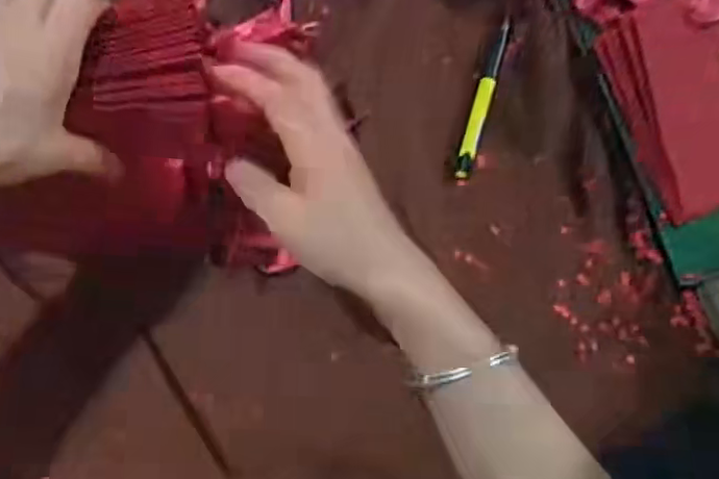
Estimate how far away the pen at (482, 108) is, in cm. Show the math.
Edges: (506, 16), (460, 182)
Real size parallel to the image plane ≈ 12.3 cm
Size in pixels = sqrt((506 - 460)^2 + (182 - 16)^2) = 172 px
Focal length ≈ 630 px
Depth = focal length * real size / size in pixels = 630 * 12.3 / 172 = 45.1 cm
